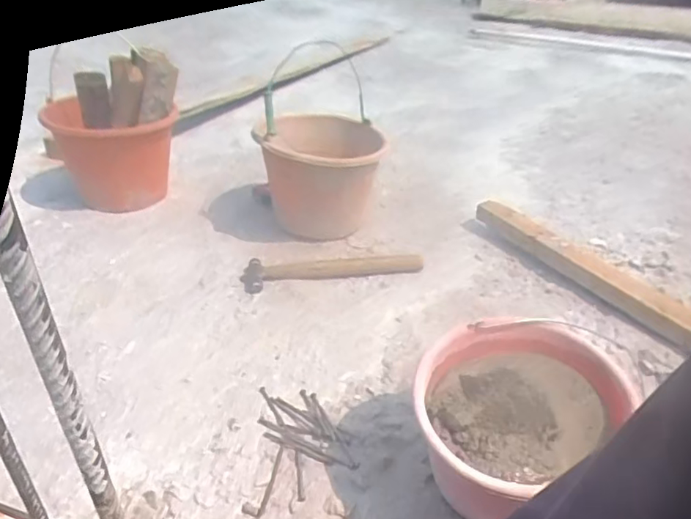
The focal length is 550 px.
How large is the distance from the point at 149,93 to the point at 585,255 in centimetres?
94.9

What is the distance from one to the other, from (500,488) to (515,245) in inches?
26.25

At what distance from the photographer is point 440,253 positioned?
112.6 cm

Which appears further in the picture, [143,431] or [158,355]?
[158,355]

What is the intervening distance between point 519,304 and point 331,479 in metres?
0.501

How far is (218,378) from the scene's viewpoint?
0.848 metres

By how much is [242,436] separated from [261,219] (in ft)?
1.807

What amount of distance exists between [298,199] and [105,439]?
630 mm

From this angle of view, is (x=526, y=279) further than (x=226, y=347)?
Yes

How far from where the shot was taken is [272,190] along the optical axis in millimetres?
1251

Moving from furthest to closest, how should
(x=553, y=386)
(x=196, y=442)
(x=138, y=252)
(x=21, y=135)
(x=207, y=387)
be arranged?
(x=21, y=135) > (x=138, y=252) > (x=207, y=387) > (x=196, y=442) > (x=553, y=386)

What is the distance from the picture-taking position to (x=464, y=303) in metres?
0.991

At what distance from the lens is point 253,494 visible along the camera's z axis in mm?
677

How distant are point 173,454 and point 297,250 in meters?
0.524

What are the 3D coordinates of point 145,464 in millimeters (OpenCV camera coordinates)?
(-261, 267, 726)

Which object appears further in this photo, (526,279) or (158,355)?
(526,279)

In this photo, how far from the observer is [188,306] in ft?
3.231

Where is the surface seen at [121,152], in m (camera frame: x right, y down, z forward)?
(-0.516, -0.247, 1.294)

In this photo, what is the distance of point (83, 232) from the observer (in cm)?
130.9

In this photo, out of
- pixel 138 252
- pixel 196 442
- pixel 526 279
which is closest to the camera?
pixel 196 442

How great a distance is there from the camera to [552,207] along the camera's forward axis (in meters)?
1.270

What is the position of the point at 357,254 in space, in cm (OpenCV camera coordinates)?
(2.4, -1.1, 113.4)

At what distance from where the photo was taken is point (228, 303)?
1.006 meters
